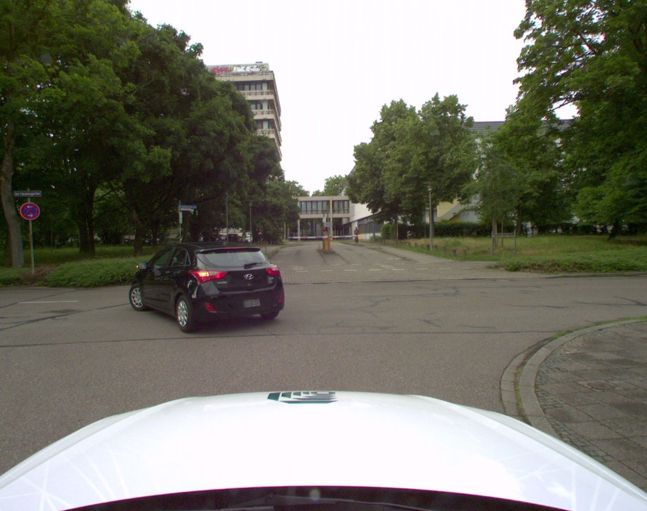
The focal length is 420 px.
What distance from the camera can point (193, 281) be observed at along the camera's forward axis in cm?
647

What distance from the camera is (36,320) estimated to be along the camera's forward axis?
8.10 metres

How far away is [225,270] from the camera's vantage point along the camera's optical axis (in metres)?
6.58

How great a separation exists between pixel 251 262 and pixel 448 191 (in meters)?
28.4

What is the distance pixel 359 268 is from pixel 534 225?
4356cm

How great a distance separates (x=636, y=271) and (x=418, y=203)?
1921cm

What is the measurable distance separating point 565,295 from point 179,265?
29.2ft

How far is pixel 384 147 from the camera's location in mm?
39398

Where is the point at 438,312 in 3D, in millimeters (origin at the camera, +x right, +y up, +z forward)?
(2163, -1064, 8170)

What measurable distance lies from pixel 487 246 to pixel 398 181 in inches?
428

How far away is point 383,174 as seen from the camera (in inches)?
1341

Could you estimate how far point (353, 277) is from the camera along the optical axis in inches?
600

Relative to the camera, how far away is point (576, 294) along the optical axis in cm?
1051

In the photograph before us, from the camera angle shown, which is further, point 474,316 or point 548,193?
point 548,193

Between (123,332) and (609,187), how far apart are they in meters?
28.0

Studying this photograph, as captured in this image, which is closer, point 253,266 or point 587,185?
point 253,266

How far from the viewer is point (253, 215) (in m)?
47.2

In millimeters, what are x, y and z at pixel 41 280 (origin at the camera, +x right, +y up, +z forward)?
(-9880, -868, 13943)

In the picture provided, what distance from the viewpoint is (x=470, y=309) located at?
858cm

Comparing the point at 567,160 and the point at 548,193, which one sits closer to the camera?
the point at 567,160

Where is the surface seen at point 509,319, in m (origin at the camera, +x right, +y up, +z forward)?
(3.22, -1.09, 7.57)

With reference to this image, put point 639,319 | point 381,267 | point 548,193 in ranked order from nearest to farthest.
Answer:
point 639,319, point 381,267, point 548,193

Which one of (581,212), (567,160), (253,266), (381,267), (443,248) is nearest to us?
(253,266)
